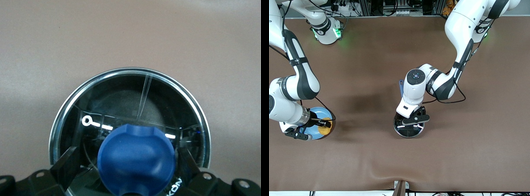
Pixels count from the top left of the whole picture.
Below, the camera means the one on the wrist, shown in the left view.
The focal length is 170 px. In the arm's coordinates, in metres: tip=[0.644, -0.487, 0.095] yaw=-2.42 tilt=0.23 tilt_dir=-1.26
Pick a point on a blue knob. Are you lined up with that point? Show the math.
Blue knob: at (136, 159)
Spot straight below the gripper: (129, 157)
Error right in the image ≈ 0.004 m
Error up in the image ≈ 0.008 m
Image right, in the arm's axes = (cos(yaw), sin(yaw)) = (cos(-2.42), sin(-2.42)) = (-0.751, -0.661)
Image up, in the arm's axes = (-sin(yaw), cos(yaw)) = (0.661, -0.751)
Move = error right × image right + error up × image up = 0.004 × (-0.751, -0.661) + 0.008 × (0.661, -0.751) = (0.002, -0.009) m
New position = tip + move = (0.644, -0.487) + (0.002, -0.009) = (0.646, -0.496) m
Length of the move = √(0.002² + (-0.009)²) = 0.009 m
Lined up (within 0.02 m)? 0.009 < 0.02, so yes
